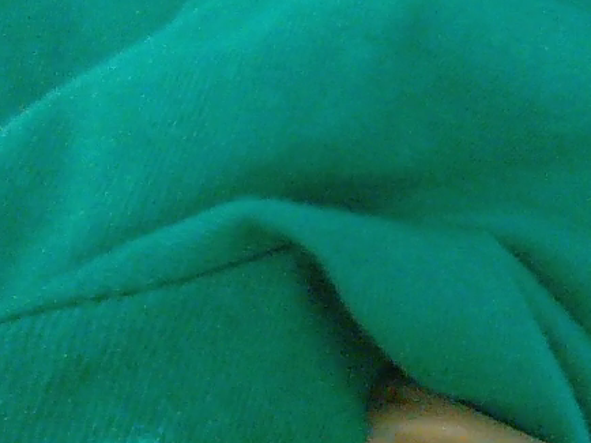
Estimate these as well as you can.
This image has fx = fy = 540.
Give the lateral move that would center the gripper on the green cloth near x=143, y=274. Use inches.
left 1.0
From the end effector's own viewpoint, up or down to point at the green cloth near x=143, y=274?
up
